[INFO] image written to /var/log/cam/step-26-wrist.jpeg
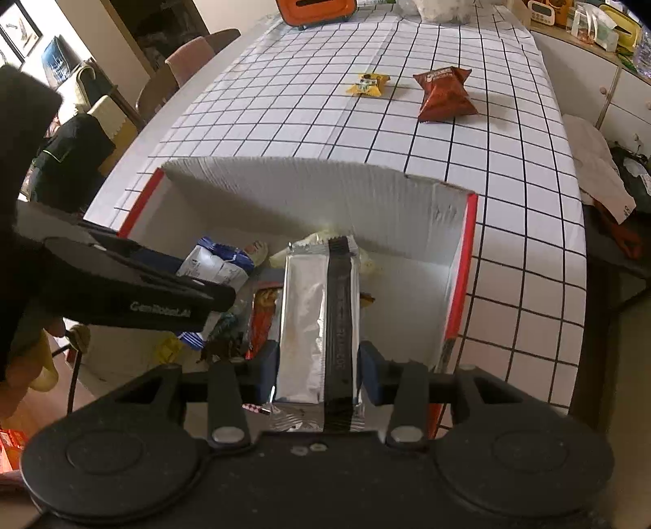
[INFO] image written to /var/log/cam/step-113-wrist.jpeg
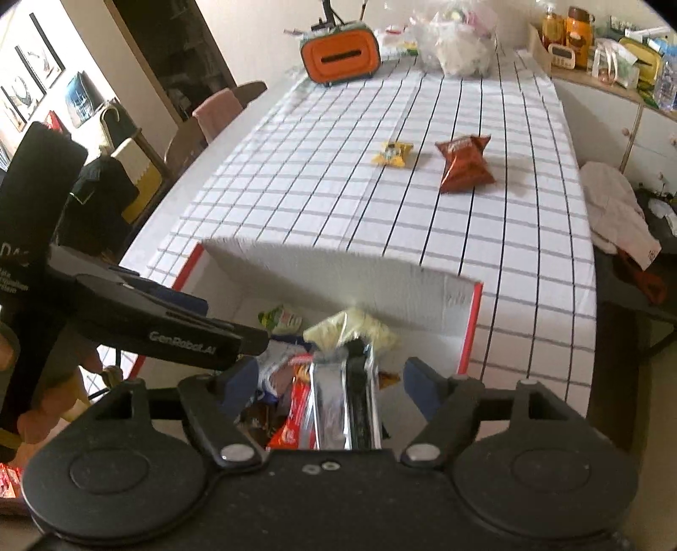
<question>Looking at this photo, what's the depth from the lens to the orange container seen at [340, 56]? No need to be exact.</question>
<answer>0.62 m</answer>
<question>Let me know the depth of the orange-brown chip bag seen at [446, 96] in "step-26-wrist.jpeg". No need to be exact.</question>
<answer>0.31 m</answer>
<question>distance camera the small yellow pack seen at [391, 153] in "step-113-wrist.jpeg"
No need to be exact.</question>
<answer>0.45 m</answer>
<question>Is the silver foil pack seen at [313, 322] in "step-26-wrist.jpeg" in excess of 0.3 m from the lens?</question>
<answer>no</answer>
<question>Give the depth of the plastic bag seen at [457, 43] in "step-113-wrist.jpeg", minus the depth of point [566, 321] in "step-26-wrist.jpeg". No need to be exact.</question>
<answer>0.29 m</answer>
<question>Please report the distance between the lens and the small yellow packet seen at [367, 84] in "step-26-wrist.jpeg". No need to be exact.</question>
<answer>0.37 m</answer>
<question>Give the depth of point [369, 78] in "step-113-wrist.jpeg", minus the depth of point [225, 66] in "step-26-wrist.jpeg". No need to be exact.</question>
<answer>0.11 m</answer>
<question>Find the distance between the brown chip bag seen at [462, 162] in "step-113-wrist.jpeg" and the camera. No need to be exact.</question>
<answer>0.37 m</answer>
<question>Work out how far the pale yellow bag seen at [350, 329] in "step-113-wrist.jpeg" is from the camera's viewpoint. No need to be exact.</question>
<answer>0.28 m</answer>
